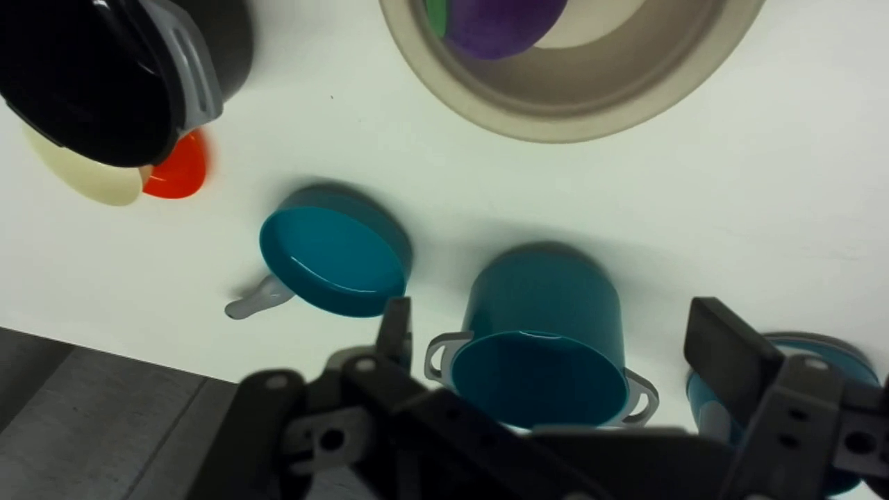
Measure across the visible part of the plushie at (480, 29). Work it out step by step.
True size ≈ 4.7 cm
Opposite edges: (433, 29), (550, 29)
Apparent size = 550 - 433 = 117 px
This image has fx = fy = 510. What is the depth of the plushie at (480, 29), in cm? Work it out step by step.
Depth = focal length * true size / apparent size = 510 * 4.7 / 117 = 20.5 cm
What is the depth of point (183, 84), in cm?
22.7
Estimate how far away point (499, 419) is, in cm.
36.6
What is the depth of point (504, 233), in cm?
35.6
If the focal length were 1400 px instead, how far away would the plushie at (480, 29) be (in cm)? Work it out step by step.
Depth = focal length * true size / apparent size = 1400 * 4.7 / 117 = 56.2 cm
